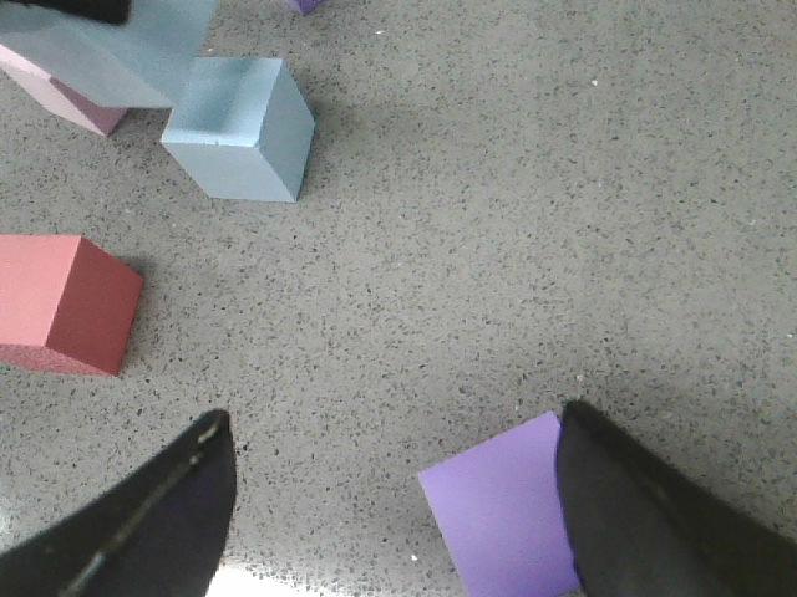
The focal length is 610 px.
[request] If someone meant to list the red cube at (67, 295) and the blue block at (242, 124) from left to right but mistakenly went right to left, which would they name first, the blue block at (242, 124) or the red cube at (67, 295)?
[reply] the blue block
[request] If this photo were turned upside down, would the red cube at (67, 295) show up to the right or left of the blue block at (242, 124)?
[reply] right
